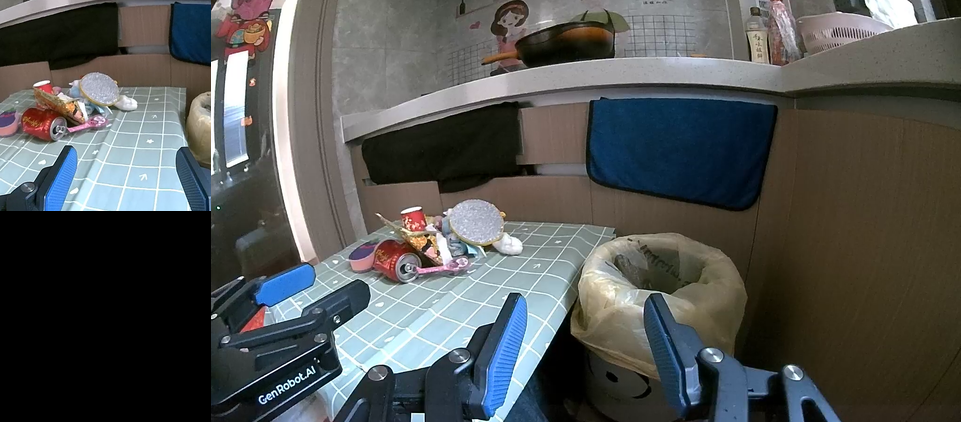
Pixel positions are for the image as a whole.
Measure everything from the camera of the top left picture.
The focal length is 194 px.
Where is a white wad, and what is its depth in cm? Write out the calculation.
Location: (128, 103)
Edges: (116, 100), (137, 108)
Apparent size = sqrt((137 - 116)^2 + (108 - 100)^2) = 22 px
Actual size: about 5.6 cm
Depth = focal length * actual size / apparent size = 194 * 5.6 / 22 = 49.4 cm
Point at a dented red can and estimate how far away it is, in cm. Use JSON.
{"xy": [43, 128], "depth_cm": 36.8}
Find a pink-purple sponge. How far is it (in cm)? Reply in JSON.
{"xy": [7, 126], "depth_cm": 40.0}
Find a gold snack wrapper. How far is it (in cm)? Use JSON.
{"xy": [62, 105], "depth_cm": 37.4}
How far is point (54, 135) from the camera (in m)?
0.382
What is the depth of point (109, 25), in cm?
57.2
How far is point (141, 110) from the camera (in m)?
0.493
